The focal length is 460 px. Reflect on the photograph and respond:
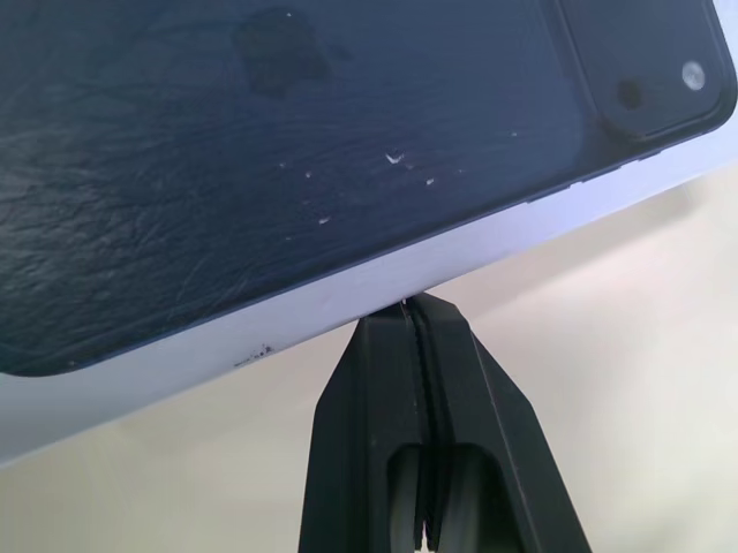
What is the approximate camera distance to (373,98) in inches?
3.38

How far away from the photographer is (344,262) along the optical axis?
0.083m

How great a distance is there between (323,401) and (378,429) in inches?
0.48

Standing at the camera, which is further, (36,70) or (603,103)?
(603,103)

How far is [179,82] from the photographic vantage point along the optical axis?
7.8 centimetres

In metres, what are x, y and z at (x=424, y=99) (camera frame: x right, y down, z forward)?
(0.012, -0.034, 0.088)

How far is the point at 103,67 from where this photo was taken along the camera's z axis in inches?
2.95

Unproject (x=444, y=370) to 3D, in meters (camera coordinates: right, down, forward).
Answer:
(0.012, 0.014, 0.069)

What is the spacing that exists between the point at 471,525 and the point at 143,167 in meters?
0.075

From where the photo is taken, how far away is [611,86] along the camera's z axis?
0.332ft

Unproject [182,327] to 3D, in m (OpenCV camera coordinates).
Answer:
(-0.030, 0.009, 0.076)

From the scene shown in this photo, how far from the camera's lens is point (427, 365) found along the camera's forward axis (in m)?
0.073

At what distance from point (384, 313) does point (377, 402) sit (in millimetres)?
24

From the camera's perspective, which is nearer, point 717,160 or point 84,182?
point 84,182

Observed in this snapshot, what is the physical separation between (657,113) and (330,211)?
7.9 centimetres

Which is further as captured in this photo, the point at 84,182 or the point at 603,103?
the point at 603,103

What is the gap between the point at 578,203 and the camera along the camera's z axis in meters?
0.095

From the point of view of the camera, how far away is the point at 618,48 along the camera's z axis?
103mm

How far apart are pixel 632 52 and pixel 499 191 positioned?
5.0 centimetres

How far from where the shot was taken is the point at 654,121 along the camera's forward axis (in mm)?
102
